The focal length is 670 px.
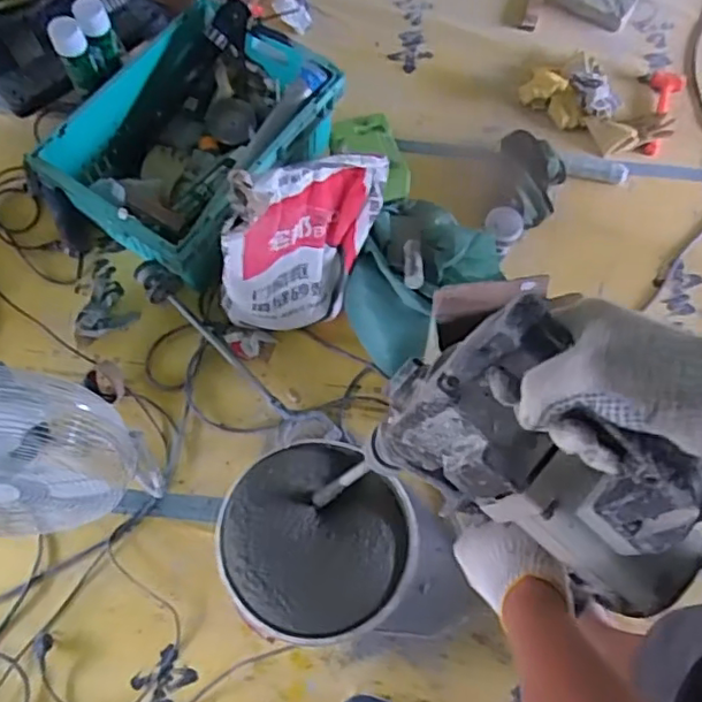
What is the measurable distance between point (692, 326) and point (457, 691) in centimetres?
94.8

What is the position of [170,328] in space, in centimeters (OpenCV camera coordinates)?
(-40.7, -5.0, 151.3)

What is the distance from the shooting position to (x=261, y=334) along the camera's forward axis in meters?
1.471

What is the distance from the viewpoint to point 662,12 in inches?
71.67

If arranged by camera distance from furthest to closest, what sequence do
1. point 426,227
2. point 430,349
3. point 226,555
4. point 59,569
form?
point 426,227, point 59,569, point 430,349, point 226,555

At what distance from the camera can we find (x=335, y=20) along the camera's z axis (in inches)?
72.06

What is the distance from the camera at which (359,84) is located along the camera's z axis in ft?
5.668

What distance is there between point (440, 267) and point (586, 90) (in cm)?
70.2

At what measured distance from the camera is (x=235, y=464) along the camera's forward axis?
138.0 centimetres

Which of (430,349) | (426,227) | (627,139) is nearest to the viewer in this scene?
(430,349)

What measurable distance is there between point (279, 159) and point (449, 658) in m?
1.076

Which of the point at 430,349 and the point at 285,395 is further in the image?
the point at 285,395

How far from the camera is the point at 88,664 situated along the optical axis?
121.7 centimetres

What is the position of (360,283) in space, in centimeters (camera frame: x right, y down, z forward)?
(2.0, -13.6, 136.7)

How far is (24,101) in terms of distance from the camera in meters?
1.545

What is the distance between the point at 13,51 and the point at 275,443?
109.9 centimetres

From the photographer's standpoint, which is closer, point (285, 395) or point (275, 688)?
point (275, 688)

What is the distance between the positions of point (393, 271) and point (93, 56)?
2.679 ft

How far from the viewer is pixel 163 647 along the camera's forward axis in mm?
1243

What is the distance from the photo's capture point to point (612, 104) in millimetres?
1663

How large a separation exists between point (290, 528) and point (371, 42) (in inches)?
54.10

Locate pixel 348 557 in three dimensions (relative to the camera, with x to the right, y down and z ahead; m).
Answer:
(-0.004, 0.311, 0.999)

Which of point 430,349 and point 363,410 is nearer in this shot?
point 430,349
